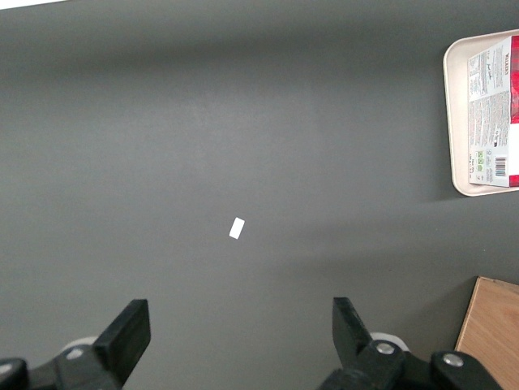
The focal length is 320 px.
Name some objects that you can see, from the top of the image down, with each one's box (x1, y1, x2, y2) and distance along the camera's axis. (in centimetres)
white plastic tray: [444, 29, 519, 197]; 51.9 cm
red and white box: [468, 36, 519, 187]; 46.1 cm
small white paper piece: [229, 218, 245, 240]; 57.8 cm

